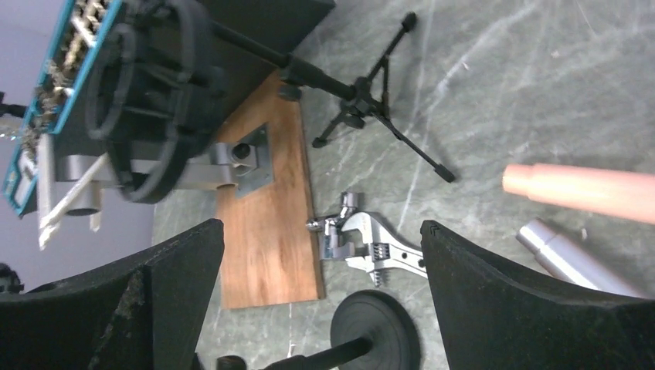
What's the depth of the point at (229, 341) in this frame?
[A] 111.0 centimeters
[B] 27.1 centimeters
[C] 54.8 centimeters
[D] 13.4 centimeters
[C]
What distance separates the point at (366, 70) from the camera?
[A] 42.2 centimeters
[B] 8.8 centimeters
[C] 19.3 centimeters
[A]
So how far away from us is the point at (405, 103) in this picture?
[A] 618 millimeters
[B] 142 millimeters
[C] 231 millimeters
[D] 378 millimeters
[D]
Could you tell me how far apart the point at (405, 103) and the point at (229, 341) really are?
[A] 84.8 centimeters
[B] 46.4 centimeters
[B]
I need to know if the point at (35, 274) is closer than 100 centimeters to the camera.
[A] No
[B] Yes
[B]
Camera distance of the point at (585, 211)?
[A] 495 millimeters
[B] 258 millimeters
[B]
